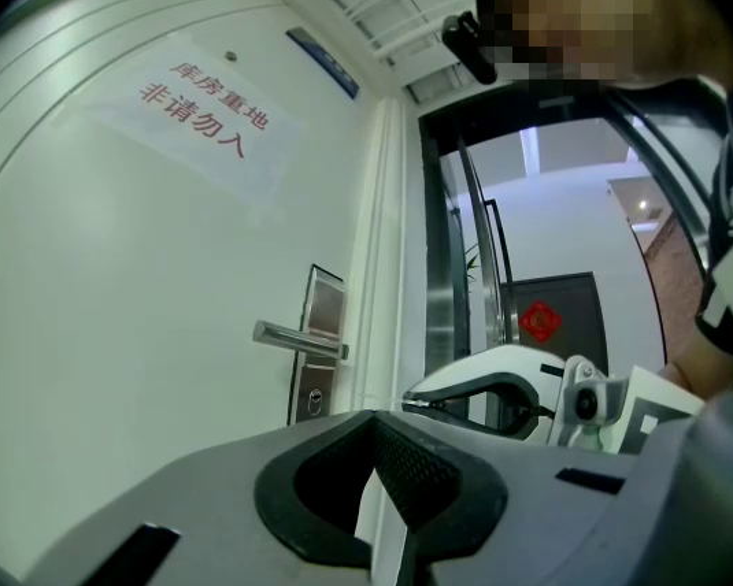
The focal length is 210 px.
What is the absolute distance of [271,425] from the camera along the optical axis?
0.221 m

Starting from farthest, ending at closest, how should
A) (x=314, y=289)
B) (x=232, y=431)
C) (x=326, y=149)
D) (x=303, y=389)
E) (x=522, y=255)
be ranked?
(x=522, y=255)
(x=326, y=149)
(x=314, y=289)
(x=303, y=389)
(x=232, y=431)

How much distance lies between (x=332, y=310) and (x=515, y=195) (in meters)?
4.793

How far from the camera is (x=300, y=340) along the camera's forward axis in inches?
8.42

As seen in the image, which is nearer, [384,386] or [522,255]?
[384,386]

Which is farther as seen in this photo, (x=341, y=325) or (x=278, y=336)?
(x=341, y=325)

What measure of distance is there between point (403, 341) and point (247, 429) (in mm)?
345

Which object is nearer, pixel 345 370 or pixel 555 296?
pixel 345 370

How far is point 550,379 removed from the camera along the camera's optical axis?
10.0 cm

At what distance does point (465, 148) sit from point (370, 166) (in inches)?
25.17

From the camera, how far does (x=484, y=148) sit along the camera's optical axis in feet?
11.550

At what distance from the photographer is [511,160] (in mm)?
3303

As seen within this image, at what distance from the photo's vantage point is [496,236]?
1.436m

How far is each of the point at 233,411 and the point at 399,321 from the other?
32.1 cm

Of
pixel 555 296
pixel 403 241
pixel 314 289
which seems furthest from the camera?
pixel 555 296

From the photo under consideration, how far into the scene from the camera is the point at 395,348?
1.274 ft

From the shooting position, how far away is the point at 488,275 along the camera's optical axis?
0.585 m

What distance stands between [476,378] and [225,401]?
0.251 meters

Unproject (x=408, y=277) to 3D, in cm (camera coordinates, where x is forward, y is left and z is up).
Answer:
(52.9, -10.9, 4.2)

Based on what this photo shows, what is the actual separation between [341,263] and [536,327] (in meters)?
3.790

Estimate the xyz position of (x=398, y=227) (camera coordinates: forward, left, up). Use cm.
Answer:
(48.4, -7.5, 15.6)

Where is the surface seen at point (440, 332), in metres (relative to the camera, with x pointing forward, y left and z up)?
(0.575, -0.216, -0.112)

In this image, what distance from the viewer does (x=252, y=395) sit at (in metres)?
0.214
